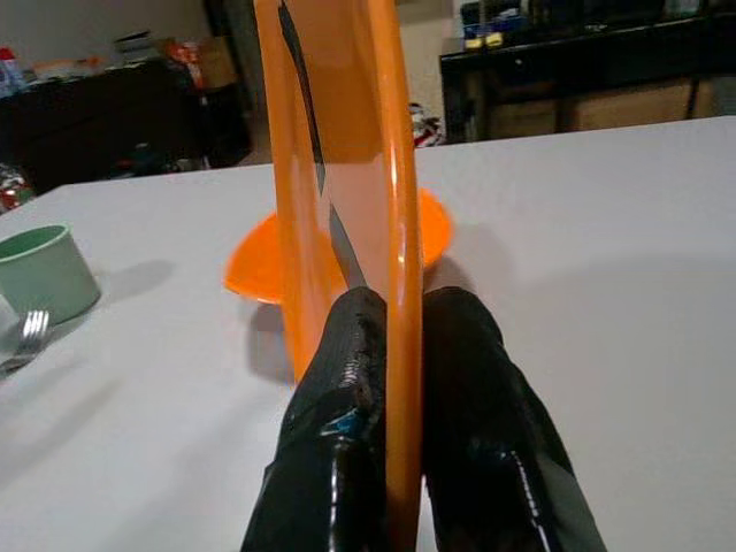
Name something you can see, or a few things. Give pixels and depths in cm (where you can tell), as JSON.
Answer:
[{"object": "plate", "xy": [346, 173]}, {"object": "fork", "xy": [27, 335], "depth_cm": 43.1}]

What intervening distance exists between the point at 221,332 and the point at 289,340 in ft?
0.578

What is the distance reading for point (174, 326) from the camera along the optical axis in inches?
16.26

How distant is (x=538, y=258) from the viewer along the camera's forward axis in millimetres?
404

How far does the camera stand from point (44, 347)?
1.378ft

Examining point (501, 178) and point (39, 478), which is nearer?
point (39, 478)

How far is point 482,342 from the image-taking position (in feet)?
0.226

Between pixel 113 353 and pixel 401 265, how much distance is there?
1.309 feet

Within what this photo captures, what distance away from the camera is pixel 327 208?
6.30 inches

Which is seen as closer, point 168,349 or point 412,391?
point 412,391

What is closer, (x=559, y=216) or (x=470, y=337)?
(x=470, y=337)

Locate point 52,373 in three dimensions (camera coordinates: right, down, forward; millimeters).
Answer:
(-256, 85, 383)

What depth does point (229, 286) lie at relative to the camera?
0.350 metres

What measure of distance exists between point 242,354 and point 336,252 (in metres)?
0.231

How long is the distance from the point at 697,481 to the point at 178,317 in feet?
1.270

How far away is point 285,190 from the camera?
21.3 cm

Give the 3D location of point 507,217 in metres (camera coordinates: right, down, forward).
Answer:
(0.147, -0.054, 0.483)

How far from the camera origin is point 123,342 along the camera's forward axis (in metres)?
0.406
